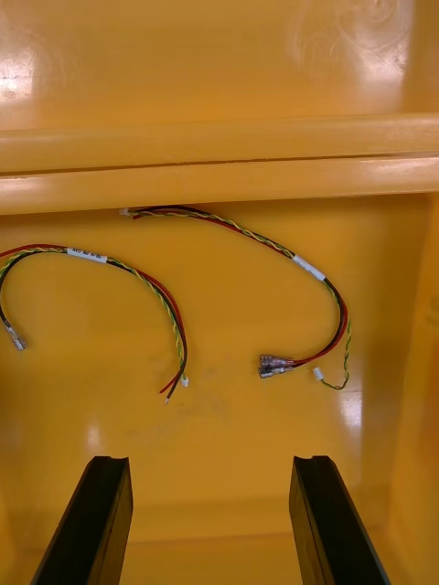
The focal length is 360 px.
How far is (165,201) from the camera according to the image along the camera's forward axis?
14.8 centimetres

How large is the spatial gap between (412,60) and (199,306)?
0.18 meters

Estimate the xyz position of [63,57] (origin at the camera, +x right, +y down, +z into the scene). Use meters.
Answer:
(-0.076, -0.121, 0.184)

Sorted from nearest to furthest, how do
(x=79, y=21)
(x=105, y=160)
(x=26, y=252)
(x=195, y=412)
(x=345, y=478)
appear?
(x=105, y=160)
(x=79, y=21)
(x=26, y=252)
(x=195, y=412)
(x=345, y=478)

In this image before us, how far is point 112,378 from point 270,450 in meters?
0.13

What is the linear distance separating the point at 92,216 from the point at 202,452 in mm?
182

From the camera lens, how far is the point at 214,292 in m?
0.23

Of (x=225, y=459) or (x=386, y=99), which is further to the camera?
(x=225, y=459)

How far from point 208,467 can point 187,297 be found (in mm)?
135

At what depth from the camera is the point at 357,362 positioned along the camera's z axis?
247 millimetres

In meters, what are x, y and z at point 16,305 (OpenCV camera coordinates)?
(-0.122, 0.008, 0.224)

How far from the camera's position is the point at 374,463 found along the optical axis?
0.908 feet

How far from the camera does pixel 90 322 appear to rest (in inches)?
9.04

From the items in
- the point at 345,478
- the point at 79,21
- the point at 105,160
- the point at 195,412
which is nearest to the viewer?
the point at 105,160

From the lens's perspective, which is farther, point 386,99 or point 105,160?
point 386,99

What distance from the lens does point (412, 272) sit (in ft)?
0.75

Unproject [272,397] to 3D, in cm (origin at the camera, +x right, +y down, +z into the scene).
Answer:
(4.2, 7.4, 25.3)

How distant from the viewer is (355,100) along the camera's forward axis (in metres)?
0.20

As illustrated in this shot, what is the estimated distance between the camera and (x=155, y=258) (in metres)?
0.22

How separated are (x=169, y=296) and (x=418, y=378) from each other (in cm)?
17.6

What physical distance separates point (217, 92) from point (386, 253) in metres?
0.14

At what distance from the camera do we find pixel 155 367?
0.24 m

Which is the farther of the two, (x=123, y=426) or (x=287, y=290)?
(x=123, y=426)
